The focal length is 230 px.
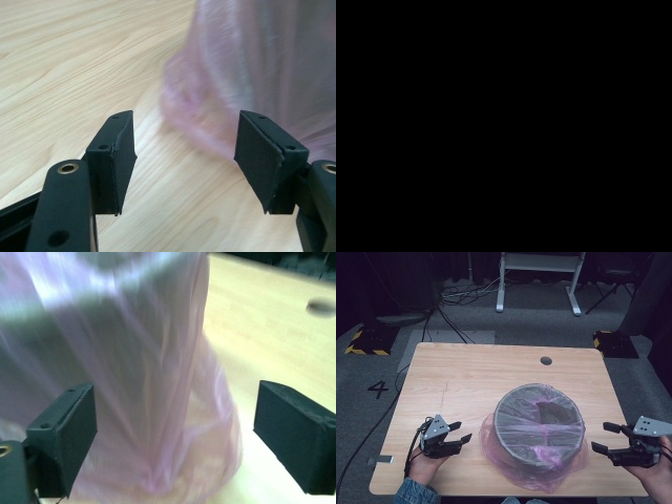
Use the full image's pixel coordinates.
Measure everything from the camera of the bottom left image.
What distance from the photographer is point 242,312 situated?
42.7cm

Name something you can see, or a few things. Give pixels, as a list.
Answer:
- draped bag (118, 357)

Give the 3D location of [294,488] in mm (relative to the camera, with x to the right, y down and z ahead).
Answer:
(121, 107, 224)

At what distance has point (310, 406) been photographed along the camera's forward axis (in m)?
0.08

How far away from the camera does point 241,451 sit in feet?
0.82

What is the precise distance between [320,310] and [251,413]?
270mm

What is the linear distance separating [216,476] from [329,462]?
18.3 cm

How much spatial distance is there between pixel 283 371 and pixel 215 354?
0.10 meters

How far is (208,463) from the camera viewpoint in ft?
0.80

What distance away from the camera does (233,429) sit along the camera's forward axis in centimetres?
26.8

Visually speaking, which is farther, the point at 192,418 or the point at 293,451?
the point at 192,418

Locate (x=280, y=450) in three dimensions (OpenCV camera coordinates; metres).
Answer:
(0.041, 0.026, 0.085)

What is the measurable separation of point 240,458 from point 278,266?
2.12m

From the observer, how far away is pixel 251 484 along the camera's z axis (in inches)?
9.02

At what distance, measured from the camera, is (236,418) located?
0.915ft

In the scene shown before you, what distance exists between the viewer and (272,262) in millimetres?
1850

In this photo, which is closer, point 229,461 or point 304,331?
point 229,461

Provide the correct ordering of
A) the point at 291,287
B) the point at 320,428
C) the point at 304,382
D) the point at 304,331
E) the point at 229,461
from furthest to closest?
the point at 291,287 → the point at 304,331 → the point at 304,382 → the point at 229,461 → the point at 320,428
